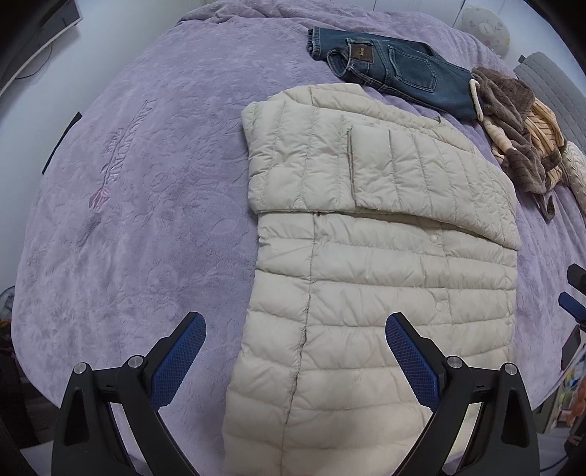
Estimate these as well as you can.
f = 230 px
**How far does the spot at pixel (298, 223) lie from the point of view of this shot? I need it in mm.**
Approx. 236 millimeters

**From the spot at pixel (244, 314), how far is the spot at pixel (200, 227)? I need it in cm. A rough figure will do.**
Approx. 11 centimeters

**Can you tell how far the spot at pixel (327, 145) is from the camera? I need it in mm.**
Approx. 256 millimeters

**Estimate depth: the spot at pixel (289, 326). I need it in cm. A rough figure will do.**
Approx. 19 centimeters

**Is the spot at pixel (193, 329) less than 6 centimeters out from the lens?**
Nope

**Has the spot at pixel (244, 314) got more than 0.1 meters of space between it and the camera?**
Yep

